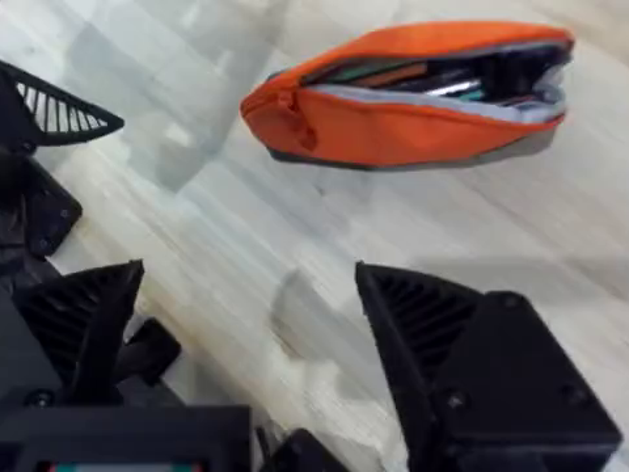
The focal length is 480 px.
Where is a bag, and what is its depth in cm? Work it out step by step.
Position in the image: (410, 97)
Edges: (240, 112), (559, 80)
Apparent span = sqrt((559 - 240)**2 + (112 - 80)**2) = 321 px
Physical span ~ 22.7 cm
Distance = focal length * physical span / apparent span = 480 * 22.7 / 321 = 33.9 cm
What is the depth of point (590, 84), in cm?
35.8
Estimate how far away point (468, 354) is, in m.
0.120
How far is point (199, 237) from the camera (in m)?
0.456
